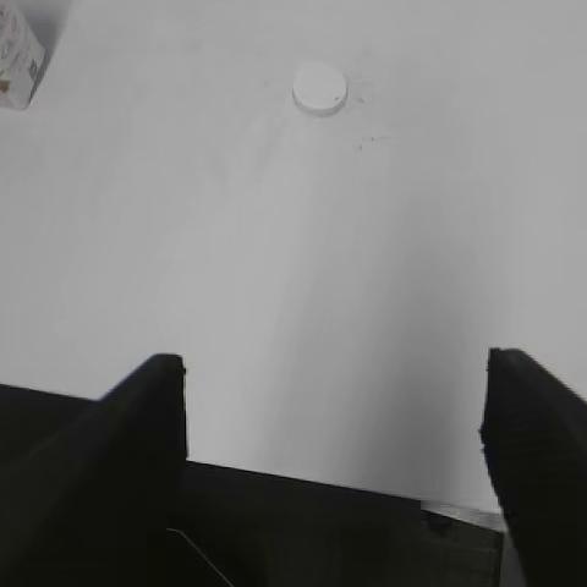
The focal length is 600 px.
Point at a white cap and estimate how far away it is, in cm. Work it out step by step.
Location: (319, 84)
Endpoints: (294, 89), (347, 89)
Apparent size = 347 - 294 = 53 px
Real size ~ 3.8 cm
Depth = focal length * real size / apparent size = 600 * 3.8 / 53 = 43.0 cm
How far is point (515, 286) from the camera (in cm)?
38.0
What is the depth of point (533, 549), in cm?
10.0
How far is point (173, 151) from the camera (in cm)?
40.0
